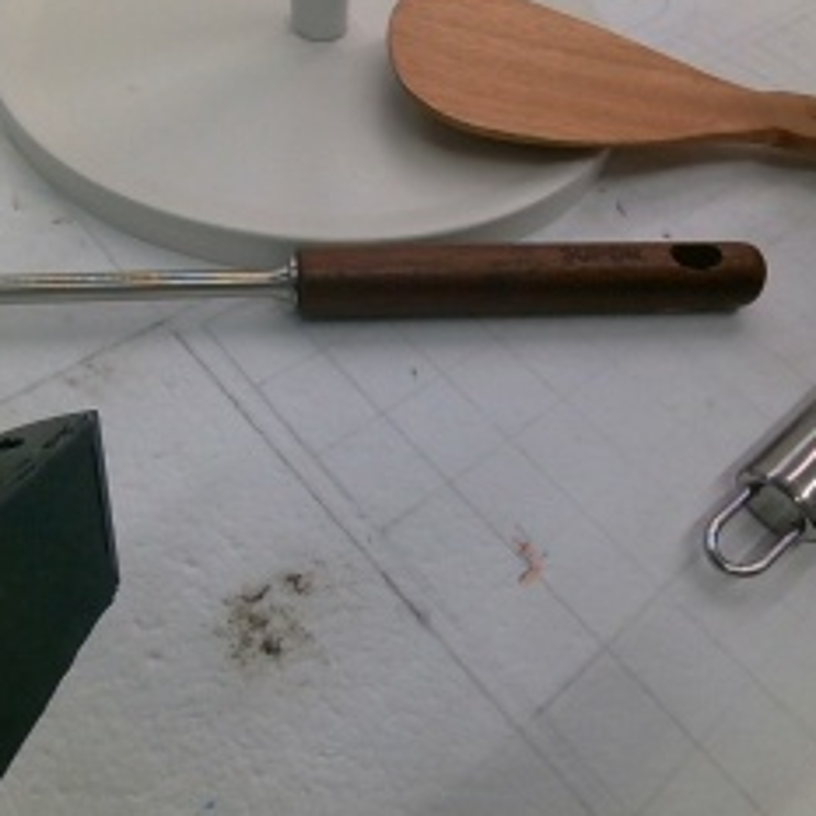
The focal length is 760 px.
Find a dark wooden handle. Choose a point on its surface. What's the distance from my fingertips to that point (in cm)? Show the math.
Where the fingertips would meet: at (464, 452), depth ≈ 11.4 cm
Dark wooden handle: at (593, 278), depth ≈ 19.6 cm
Forward = object depth - fingertip depth = 19.6 - 11.4 = 8.2 cm
Right of the fingertips ≈ 4.0 cm
Down from the fingertips ≈ -3.9 cm
Straight-line distance = sqrt(forward^2 + right^2 + down^2) = sqrt(8.2^2 + 4.0^2 + (-3.9)^2) = 9.9 cm
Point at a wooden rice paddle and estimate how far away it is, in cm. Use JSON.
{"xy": [516, 71], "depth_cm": 23.3}
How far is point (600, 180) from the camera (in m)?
0.242
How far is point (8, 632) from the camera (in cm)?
7.1
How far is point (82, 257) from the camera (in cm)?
20.0
